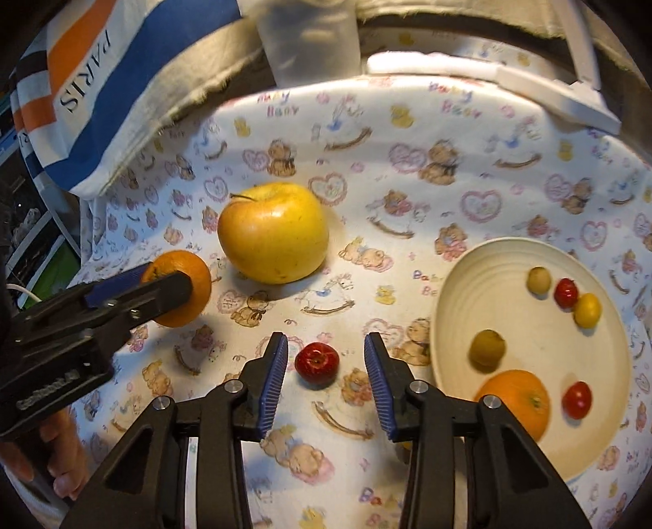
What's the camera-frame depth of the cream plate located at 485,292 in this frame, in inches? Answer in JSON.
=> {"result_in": 6.5}
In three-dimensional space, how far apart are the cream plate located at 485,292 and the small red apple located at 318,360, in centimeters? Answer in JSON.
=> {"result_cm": 13.6}
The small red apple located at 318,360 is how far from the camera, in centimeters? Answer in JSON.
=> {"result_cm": 14.4}
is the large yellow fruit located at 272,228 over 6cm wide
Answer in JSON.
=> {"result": true}
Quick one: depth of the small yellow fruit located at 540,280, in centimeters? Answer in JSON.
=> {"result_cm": 14.7}
